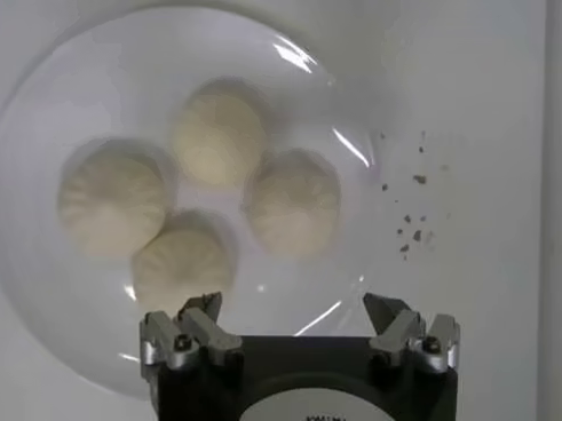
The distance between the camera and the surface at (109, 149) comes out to 29.9 centimeters.
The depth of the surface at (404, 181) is 36.6 centimeters.
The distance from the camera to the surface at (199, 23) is 30.0 centimeters.
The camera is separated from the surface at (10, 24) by 28.9 centimeters.
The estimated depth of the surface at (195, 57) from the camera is 30.7 centimeters.
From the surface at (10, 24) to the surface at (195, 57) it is 14.3 centimeters.
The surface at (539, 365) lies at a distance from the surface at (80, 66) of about 53.0 centimeters.
